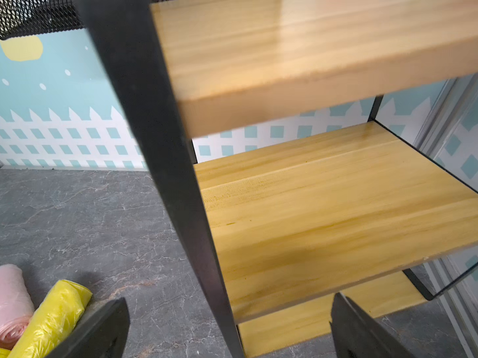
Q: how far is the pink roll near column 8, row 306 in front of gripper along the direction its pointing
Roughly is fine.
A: About 7 in.
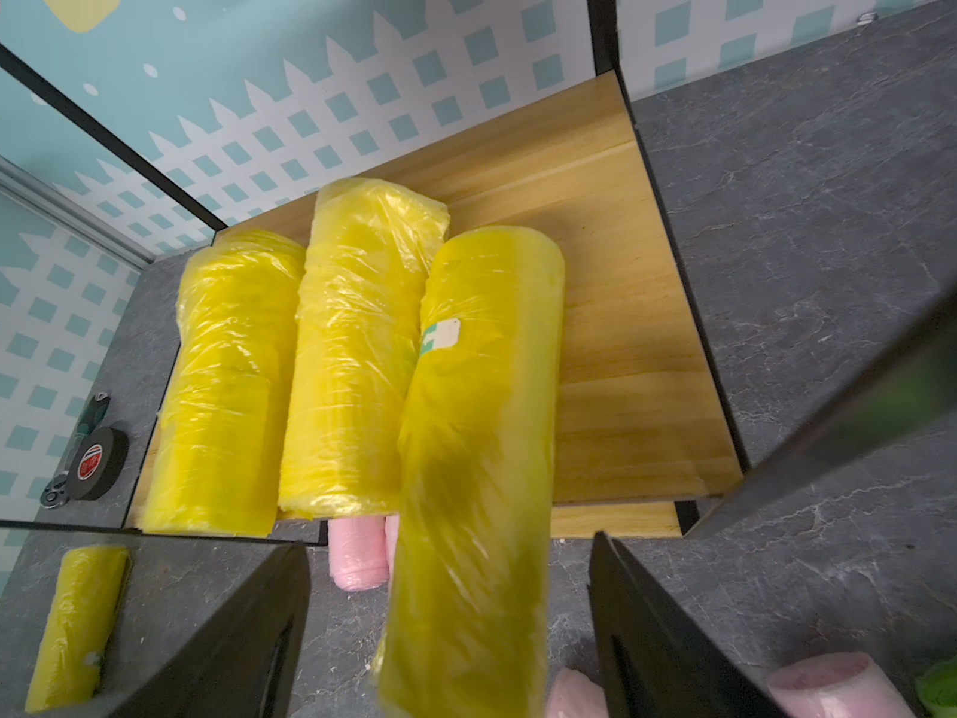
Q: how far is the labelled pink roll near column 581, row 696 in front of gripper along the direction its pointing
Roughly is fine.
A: About 2 in.
